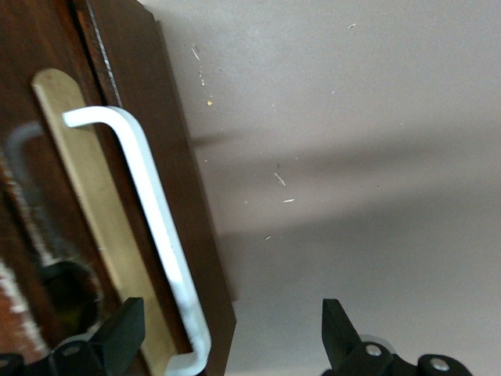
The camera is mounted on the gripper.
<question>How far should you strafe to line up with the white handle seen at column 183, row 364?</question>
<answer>I'd say 3.3 cm left.</answer>
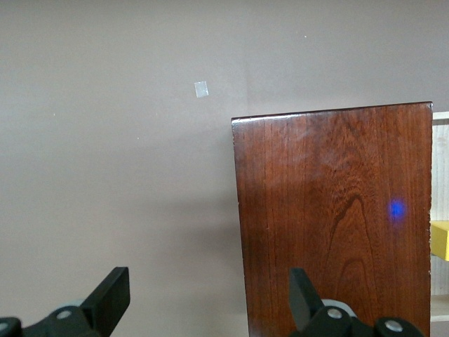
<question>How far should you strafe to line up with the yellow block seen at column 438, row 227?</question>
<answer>I'd say 34.1 cm right.</answer>
